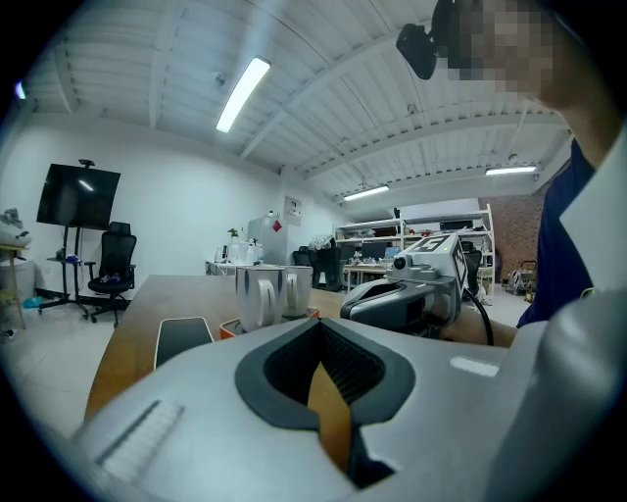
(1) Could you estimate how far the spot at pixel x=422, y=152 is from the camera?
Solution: About 221.7 centimetres.
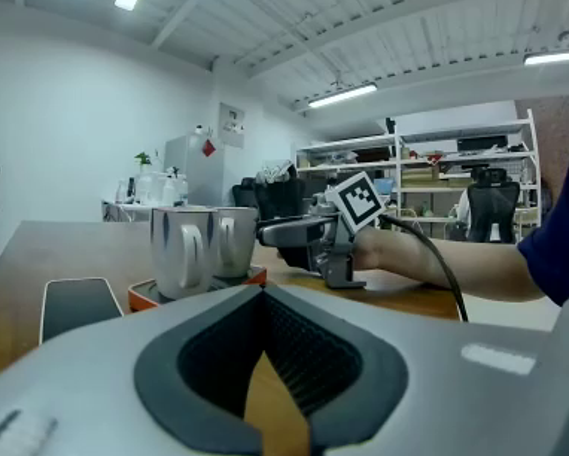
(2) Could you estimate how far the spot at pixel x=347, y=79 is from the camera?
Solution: About 341.1 centimetres.
